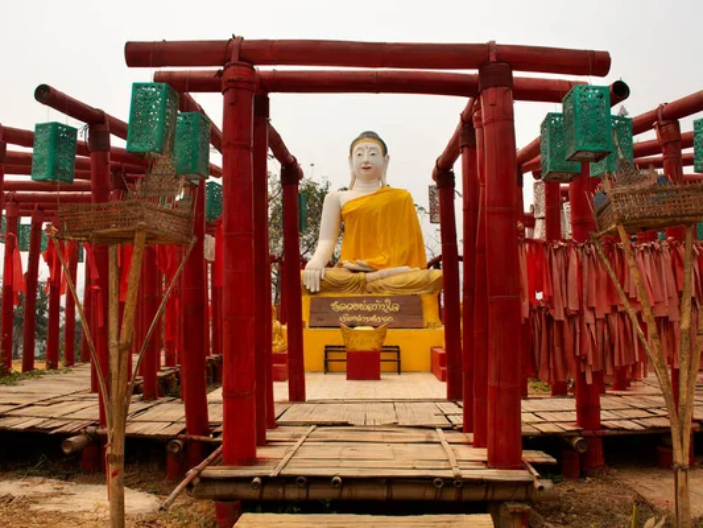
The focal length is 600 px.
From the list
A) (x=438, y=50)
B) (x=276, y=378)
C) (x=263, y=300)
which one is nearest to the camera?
(x=438, y=50)

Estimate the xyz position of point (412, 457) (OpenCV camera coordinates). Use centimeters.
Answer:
(53, 168, 520)

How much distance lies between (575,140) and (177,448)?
16.3 feet

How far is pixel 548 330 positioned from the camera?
6.08 m

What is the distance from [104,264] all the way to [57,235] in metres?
2.18

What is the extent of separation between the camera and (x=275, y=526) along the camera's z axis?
13.6 ft

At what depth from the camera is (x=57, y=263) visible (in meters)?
12.3

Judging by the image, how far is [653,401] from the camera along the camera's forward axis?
7975 millimetres

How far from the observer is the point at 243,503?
5184mm

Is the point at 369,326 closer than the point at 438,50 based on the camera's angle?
No

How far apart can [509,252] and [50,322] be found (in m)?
11.1

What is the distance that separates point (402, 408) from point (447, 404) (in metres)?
0.68

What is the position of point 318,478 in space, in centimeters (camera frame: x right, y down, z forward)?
(-26, 170, 474)

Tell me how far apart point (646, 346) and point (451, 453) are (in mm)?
1851

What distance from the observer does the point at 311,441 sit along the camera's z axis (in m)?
5.79

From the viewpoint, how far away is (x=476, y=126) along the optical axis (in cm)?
564

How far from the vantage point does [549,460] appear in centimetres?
517

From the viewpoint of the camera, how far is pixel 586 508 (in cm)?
568

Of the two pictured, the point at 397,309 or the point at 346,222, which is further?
the point at 346,222

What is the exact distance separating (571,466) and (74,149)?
21.3ft

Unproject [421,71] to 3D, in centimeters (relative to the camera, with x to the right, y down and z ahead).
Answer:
(69, -188, 586)

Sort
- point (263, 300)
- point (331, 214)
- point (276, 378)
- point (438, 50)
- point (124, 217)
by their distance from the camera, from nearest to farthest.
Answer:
point (124, 217) → point (438, 50) → point (263, 300) → point (276, 378) → point (331, 214)

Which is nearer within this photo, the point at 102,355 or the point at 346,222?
the point at 102,355
